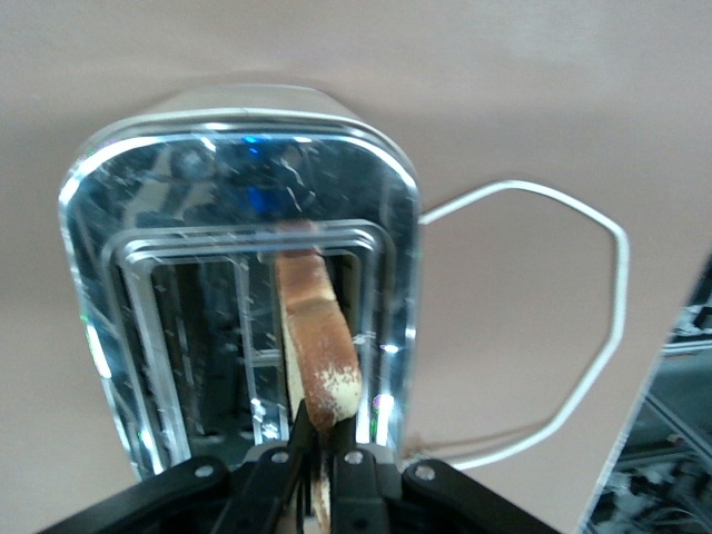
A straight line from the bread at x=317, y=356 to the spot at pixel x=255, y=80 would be 25.3 centimetres long.
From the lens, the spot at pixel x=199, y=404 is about 23.3 centimetres away.
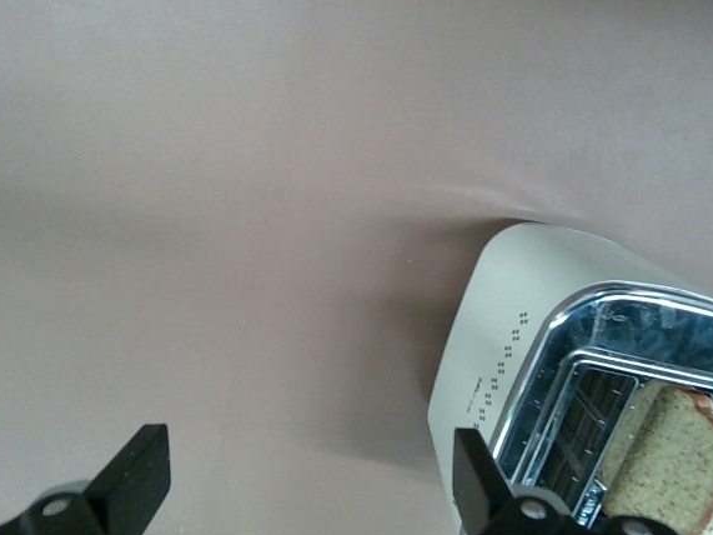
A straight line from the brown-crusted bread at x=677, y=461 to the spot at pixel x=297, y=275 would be 32.6 centimetres long.
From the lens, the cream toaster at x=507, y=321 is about 35.0 centimetres away.
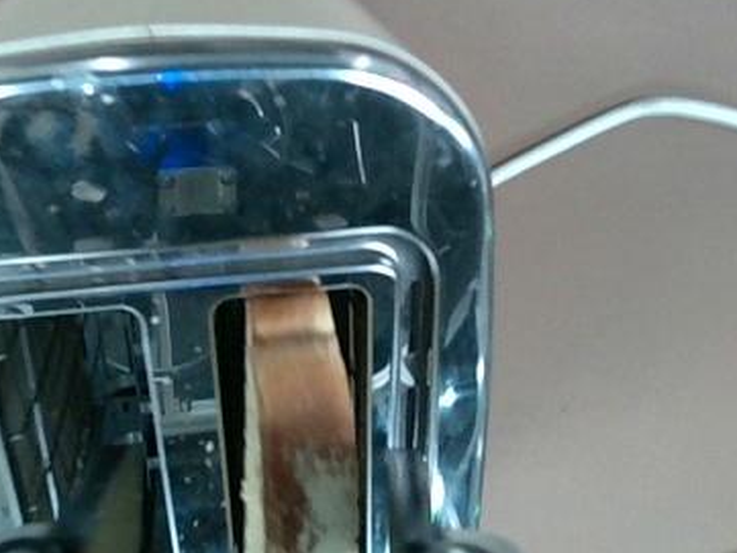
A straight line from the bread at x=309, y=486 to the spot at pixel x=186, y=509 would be 6.1 centimetres long.
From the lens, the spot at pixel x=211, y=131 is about 15.7 centimetres away.
